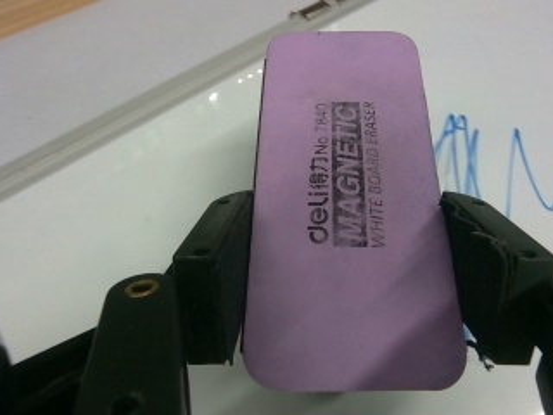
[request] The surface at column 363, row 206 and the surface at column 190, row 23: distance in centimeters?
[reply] 20.4 cm
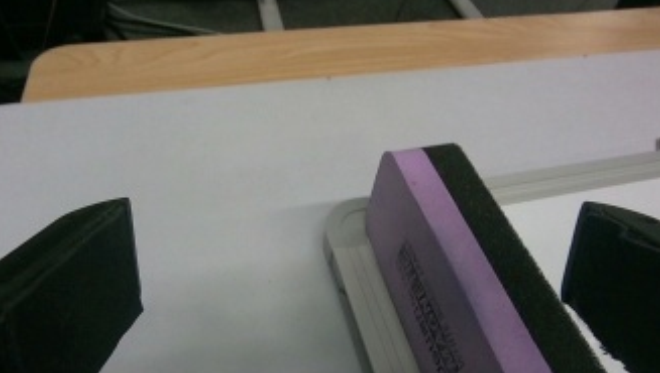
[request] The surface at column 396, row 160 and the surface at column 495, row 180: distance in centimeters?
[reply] 9.0 cm
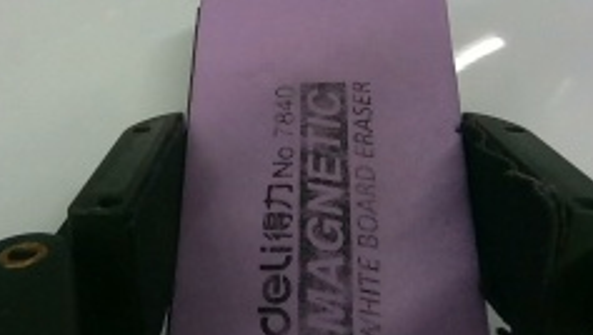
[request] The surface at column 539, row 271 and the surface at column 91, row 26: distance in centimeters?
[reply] 12.6 cm
